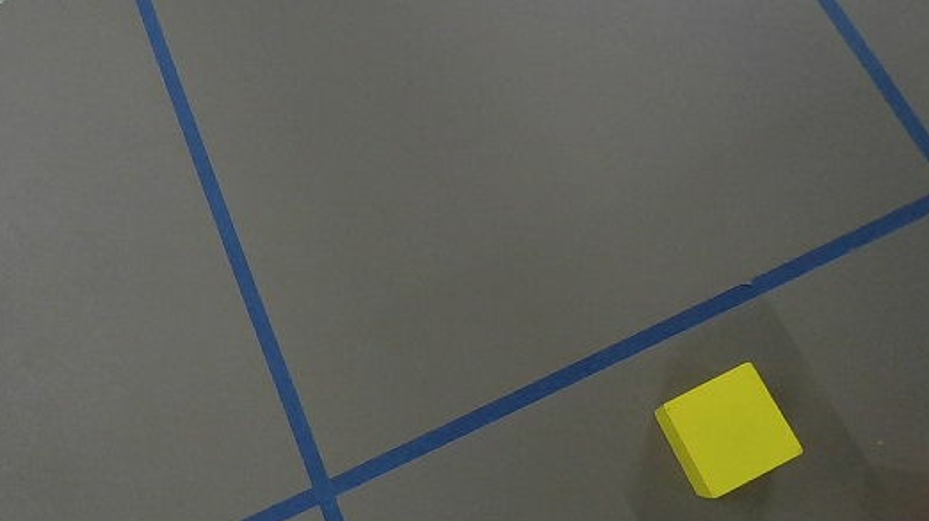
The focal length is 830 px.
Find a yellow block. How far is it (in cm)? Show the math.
Location: (728, 431)
Edges: (703, 385), (753, 479)
Apparent size = sqrt((753 - 703)**2 + (479 - 385)**2) = 106 px
Real size ~ 5.0 cm
Depth = focal length * real size / apparent size = 830 * 5.0 / 106 = 39.2 cm
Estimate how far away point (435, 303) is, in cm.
49.3
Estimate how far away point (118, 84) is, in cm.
55.9
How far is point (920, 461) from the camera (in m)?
0.440
